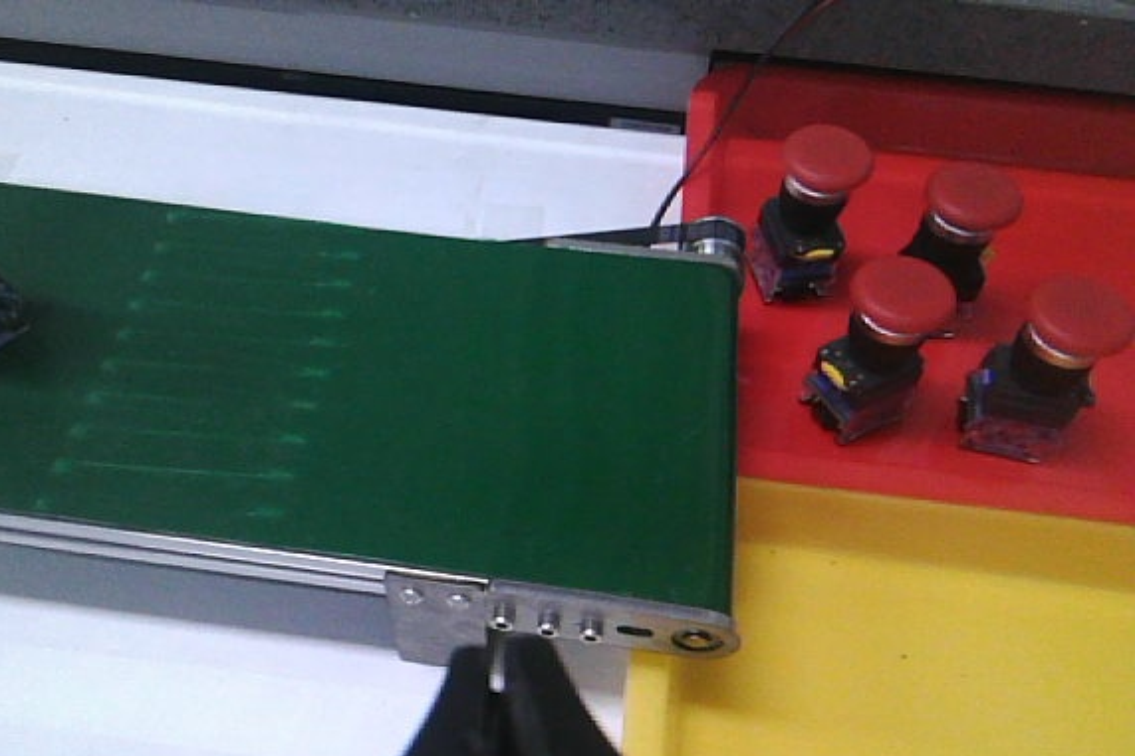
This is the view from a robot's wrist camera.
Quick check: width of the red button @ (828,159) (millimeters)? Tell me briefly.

My estimate is 35 mm.

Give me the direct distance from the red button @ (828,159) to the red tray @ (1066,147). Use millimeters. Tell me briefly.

Roughly 182 mm in a straight line.

